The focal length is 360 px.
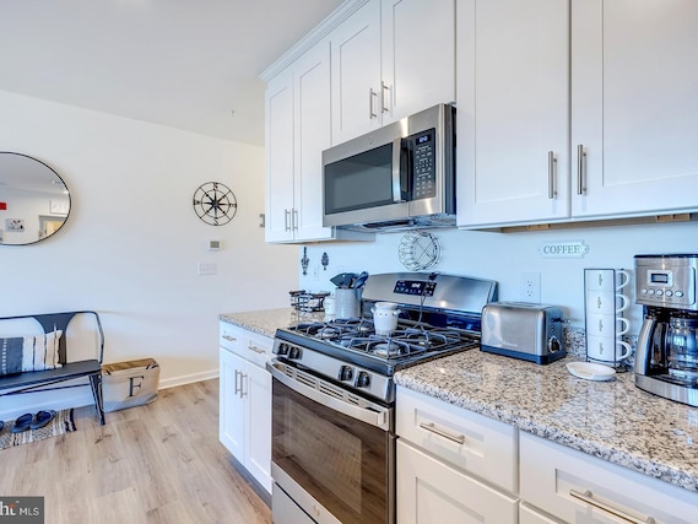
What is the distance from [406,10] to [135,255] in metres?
3.11

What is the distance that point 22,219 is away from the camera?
2897 millimetres

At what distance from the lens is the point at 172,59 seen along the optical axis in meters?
2.31

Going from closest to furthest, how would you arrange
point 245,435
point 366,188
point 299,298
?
point 366,188 → point 245,435 → point 299,298

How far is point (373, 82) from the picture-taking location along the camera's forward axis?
1.68 metres

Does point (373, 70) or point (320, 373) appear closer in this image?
point (320, 373)

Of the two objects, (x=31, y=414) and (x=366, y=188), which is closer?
(x=366, y=188)

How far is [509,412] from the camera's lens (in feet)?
2.75

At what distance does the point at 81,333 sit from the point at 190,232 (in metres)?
1.28

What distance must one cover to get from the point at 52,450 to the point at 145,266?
63.2 inches

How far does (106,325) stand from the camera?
3.26 meters

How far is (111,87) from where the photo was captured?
8.90 feet

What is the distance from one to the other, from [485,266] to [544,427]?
0.90 meters

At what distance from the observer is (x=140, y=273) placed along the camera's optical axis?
3.45 m

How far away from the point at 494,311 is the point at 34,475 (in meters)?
2.70

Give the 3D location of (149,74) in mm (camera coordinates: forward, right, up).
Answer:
(2502, -1369, 1285)

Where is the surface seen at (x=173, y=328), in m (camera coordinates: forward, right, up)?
(3.63, -1.74, -0.66)

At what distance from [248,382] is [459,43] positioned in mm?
1812

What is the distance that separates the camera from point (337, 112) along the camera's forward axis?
6.18ft

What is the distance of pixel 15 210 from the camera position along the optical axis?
2874 millimetres

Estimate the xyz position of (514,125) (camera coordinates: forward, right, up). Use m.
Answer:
(1.18, 0.54, 0.44)

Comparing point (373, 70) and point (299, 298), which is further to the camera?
point (299, 298)

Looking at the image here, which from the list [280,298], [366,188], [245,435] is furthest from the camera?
[280,298]
